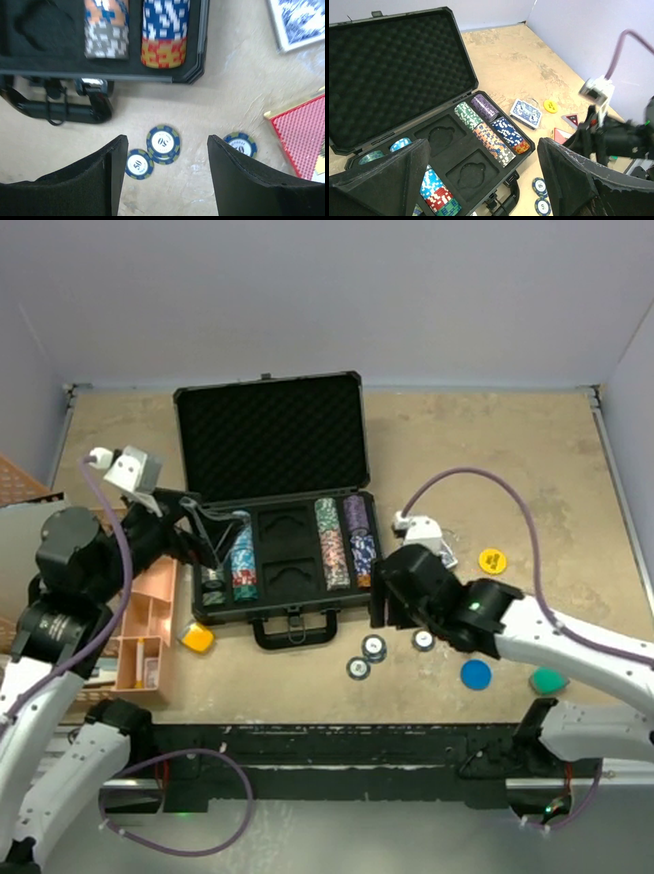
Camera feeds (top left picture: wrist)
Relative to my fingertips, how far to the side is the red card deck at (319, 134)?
For the fingers to line up with the red card deck at (319, 134), the hand should shift 14.5 centimeters to the right.
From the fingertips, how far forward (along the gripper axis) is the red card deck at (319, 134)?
The gripper's remaining advance to be level with the red card deck at (319, 134) is 2.9 centimeters.
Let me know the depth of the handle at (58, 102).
By my estimate, the handle at (58, 102) is 24.5 centimeters from the camera.
